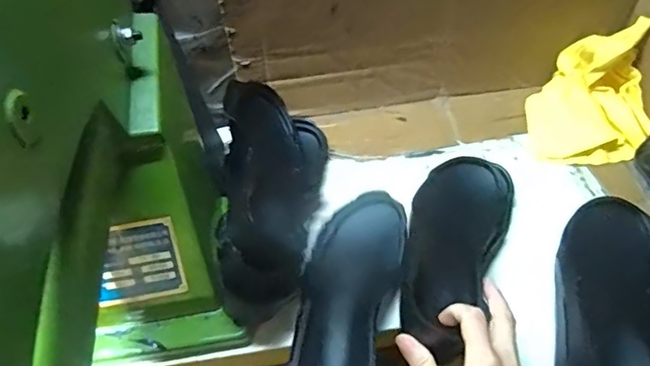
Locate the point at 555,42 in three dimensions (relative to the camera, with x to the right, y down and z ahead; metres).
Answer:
(0.304, -0.185, 0.665)

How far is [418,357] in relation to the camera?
418 mm

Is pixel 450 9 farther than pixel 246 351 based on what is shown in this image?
Yes

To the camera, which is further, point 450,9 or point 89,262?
point 450,9

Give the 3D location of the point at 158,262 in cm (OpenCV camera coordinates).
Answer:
(-15.4, 7.3, 46.6)

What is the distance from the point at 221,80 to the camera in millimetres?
667

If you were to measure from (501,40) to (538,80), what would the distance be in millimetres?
85

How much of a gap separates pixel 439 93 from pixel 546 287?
0.305 m

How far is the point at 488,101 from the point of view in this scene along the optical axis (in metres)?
0.701

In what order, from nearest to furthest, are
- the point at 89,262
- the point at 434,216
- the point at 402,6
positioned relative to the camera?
the point at 89,262 → the point at 434,216 → the point at 402,6

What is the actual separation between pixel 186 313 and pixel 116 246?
0.317 feet

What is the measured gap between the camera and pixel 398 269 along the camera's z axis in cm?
50.6

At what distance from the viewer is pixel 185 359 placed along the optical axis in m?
0.482

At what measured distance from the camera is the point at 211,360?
0.484 metres

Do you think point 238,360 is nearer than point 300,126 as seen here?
Yes

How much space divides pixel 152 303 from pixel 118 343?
0.164ft

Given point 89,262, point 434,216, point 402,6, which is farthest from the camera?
point 402,6

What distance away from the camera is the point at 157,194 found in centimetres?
45.1

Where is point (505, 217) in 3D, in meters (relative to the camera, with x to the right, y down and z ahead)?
(0.198, 0.038, 0.553)

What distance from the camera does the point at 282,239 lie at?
0.453 m

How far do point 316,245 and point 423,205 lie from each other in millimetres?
125

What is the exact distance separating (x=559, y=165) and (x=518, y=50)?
0.164m

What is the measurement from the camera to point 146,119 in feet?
1.381
